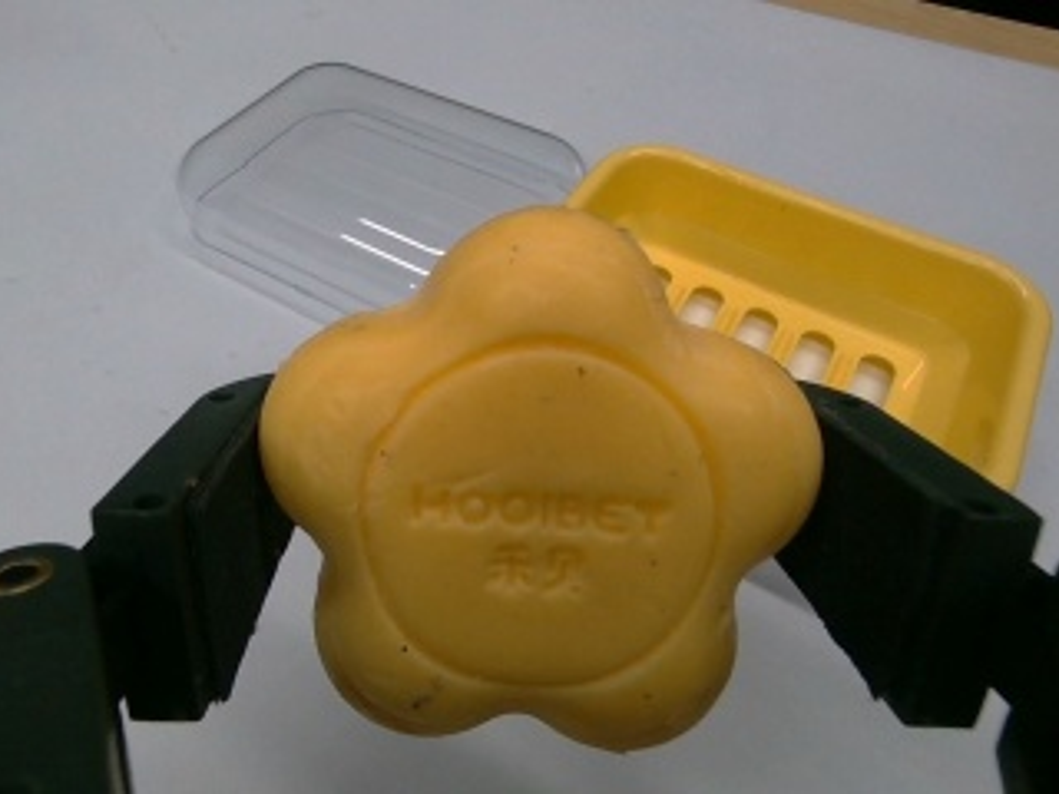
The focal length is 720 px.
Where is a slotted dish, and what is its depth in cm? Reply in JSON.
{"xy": [838, 312], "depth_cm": 21.8}
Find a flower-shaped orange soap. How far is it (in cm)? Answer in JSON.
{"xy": [541, 481], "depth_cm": 6.8}
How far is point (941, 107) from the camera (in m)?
0.30
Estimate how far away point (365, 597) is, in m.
0.07
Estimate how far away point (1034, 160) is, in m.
0.28
